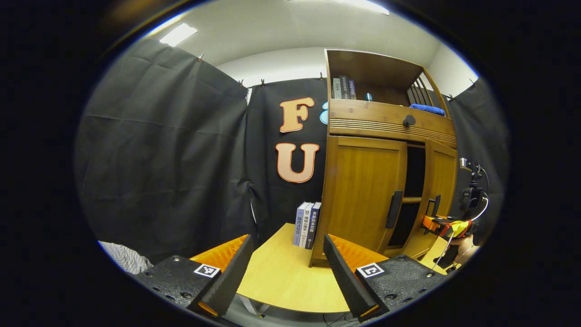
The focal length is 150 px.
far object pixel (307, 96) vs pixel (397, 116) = pixel (307, 96)
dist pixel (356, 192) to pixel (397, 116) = 0.17 metres
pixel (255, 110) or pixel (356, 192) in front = pixel (356, 192)
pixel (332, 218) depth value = 0.23 metres
